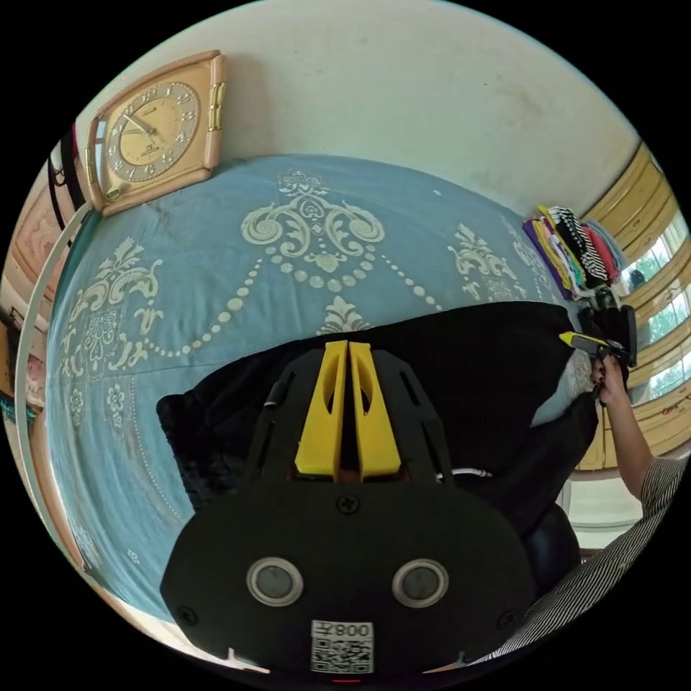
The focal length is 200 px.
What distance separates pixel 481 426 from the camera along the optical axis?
0.683 ft

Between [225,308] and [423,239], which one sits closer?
[225,308]

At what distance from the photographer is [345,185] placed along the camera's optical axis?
12.18 inches

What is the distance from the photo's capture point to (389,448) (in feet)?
0.221

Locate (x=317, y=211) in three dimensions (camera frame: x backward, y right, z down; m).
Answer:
(-0.270, -0.048, -0.218)

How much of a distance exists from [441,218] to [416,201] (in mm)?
65

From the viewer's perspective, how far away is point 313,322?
213mm

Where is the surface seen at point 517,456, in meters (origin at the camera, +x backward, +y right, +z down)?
(-0.192, 0.228, 0.141)

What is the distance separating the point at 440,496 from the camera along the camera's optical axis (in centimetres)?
4.7

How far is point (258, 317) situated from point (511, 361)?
357 mm

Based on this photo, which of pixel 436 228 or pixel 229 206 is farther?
pixel 436 228

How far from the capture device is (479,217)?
1.365 ft

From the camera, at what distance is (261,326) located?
0.199 metres

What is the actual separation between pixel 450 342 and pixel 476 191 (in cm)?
69.7

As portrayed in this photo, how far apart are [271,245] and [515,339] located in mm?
403

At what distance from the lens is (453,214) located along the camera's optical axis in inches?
14.57

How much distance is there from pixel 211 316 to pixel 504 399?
1.262ft

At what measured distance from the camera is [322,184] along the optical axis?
29.7 centimetres

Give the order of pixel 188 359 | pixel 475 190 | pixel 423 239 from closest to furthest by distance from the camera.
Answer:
pixel 188 359
pixel 423 239
pixel 475 190

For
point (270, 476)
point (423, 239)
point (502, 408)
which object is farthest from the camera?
point (423, 239)

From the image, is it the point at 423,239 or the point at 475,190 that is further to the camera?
the point at 475,190

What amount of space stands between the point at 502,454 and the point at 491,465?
0.076ft

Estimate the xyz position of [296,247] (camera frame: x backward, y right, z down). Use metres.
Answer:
(-0.240, -0.068, -0.137)
